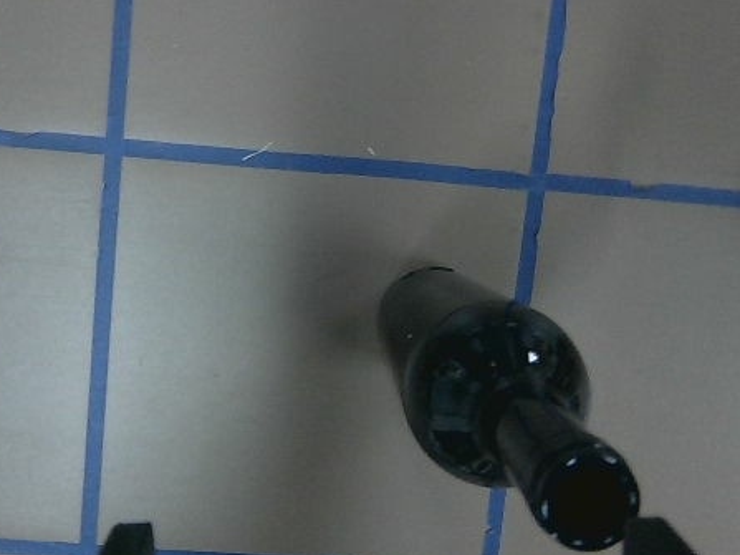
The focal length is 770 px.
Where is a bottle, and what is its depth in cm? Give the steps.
Pixel: (490, 375)
Edge pixels: (463, 479), (559, 328)
Span in the image = √((559 − 463)² + (479 − 328)²) = 179 px
Actual span ≈ 6.8 cm
Distance from the camera = focal length × actual span ÷ span in the image = 770 × 6.8 ÷ 179 = 29.3 cm
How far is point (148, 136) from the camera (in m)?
0.430
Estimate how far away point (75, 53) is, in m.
0.423
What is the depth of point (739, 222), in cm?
44.7
